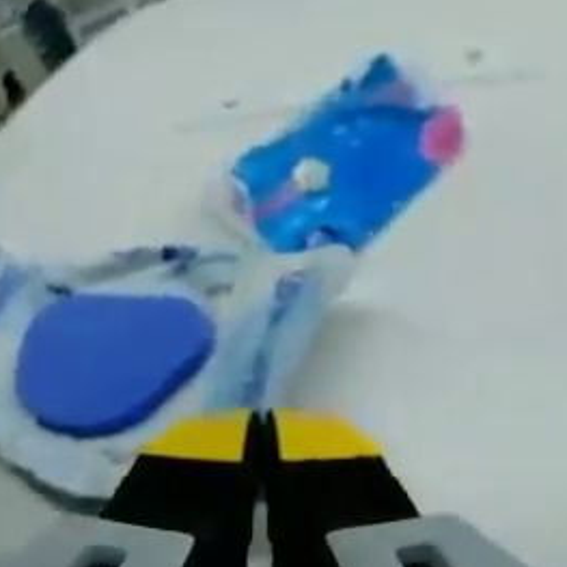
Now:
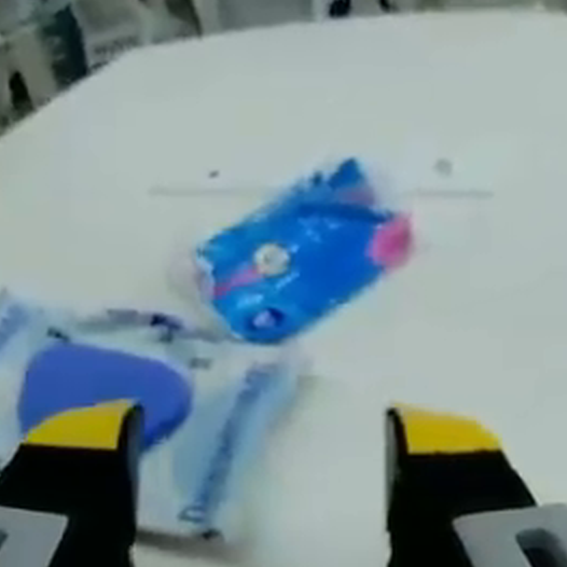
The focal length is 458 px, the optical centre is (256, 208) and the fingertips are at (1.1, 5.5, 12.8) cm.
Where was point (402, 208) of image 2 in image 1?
[445, 101]
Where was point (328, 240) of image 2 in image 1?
[370, 144]
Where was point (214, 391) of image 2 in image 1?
[240, 316]
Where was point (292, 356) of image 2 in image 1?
[327, 259]
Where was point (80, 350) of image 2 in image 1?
[86, 302]
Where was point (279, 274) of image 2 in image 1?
[323, 189]
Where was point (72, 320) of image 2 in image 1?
[72, 270]
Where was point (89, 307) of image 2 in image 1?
[93, 253]
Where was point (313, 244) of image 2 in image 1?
[355, 151]
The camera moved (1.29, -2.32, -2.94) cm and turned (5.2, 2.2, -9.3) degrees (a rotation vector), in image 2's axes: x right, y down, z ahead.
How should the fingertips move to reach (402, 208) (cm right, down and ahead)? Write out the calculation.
Match in image 1: (445, 101)
Lens distortion: too large to triangulate
Depth ~ 31.0 cm
Right of the camera ~ 10.2 cm
Down from the camera ~ 0.0 cm
From the fingertips = (right, down, depth) - fingertips = (10.2, 0.0, 31.0) - (1.1, 5.5, 12.8) = (9.1, -5.5, 18.2) cm
Between the fingers? no
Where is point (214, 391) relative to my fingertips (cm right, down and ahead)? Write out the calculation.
Match in image 1: (240, 316)
Lens distortion: too large to triangulate
Depth ~ 21.1 cm
Right of the camera ~ -2.1 cm
Down from the camera ~ 9.0 cm
From the fingertips = (right, down, depth) - fingertips = (-2.1, 9.0, 21.1) - (1.1, 5.5, 12.8) = (-3.2, 3.5, 8.3) cm
Between the fingers? no
